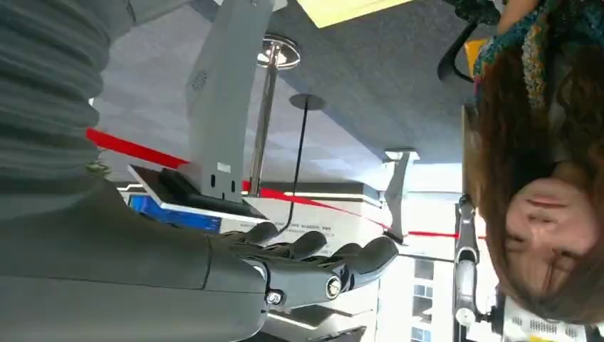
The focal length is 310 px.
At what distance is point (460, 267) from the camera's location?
1.56m

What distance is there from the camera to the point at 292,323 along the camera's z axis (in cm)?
514.8

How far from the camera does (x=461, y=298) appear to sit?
59.60 inches

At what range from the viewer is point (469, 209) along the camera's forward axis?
165.5cm
